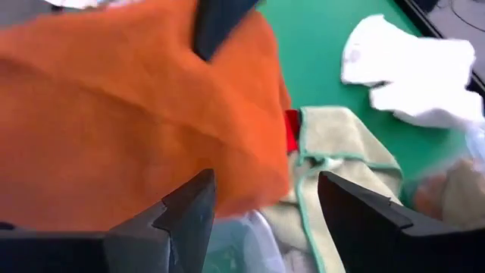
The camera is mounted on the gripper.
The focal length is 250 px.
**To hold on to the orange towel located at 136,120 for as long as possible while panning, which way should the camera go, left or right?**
left

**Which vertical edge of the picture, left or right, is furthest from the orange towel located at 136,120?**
right

